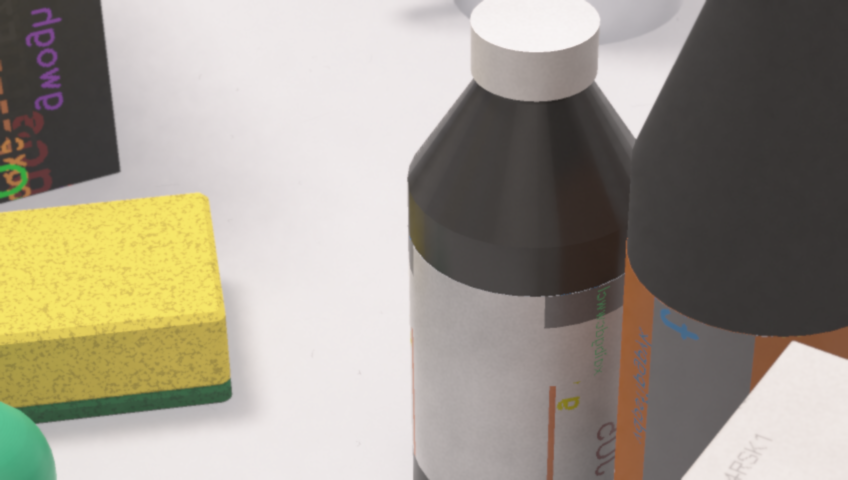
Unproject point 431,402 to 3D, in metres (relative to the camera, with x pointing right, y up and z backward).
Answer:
(0.002, -0.041, -0.521)

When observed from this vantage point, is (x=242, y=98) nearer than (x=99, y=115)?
No

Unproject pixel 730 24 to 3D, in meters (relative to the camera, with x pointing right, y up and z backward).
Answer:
(0.060, 0.042, -0.404)

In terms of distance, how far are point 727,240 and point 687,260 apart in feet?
0.039

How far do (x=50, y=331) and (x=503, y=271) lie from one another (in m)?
0.147

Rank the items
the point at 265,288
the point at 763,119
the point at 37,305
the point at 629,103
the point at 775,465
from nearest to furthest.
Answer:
the point at 775,465
the point at 763,119
the point at 37,305
the point at 265,288
the point at 629,103

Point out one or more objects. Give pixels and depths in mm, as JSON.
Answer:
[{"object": "bottle", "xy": [520, 256], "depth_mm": 479}]

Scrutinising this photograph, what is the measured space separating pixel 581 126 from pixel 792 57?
87 mm

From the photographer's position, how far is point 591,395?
507 mm

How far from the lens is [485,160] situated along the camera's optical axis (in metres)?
0.479

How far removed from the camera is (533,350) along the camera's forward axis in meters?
0.494

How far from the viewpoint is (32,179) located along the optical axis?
2.202 ft

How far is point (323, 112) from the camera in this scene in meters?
0.716

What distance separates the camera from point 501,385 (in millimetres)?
502

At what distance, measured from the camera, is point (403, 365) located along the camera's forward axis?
23.63 inches

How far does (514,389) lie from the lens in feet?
1.645

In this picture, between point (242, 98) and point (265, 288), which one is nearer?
point (265, 288)

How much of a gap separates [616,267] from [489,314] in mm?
32
